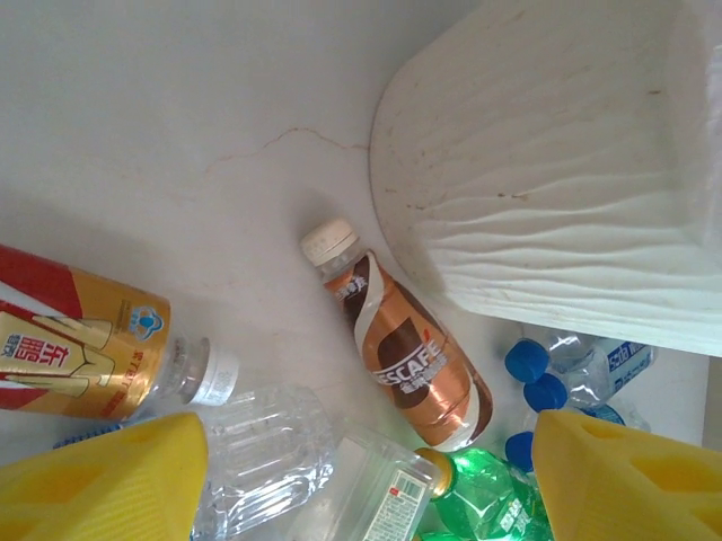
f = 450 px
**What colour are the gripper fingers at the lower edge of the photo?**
Yellow.

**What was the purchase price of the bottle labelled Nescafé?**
Cannot be determined from the photo.

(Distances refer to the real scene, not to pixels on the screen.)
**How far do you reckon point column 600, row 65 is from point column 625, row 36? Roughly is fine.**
~1 centimeter.

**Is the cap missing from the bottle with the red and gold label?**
No, the bottle has a white cap on it.

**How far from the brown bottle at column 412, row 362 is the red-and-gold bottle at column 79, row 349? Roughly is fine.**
~17 centimeters.

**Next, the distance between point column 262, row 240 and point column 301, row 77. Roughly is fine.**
~11 centimeters.

